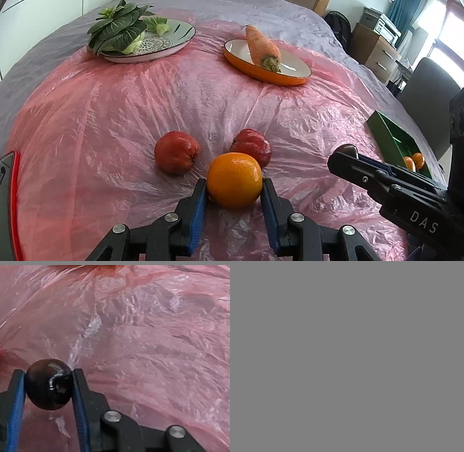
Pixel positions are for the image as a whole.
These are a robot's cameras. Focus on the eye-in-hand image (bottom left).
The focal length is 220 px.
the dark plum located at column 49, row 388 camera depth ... 10.8 centimeters.
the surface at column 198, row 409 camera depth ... 13.2 centimeters.
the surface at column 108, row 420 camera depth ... 8.3 centimeters.
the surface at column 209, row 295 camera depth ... 18.4 centimeters.
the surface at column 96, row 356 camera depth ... 15.1 centimeters.
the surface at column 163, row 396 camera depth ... 13.7 centimeters.
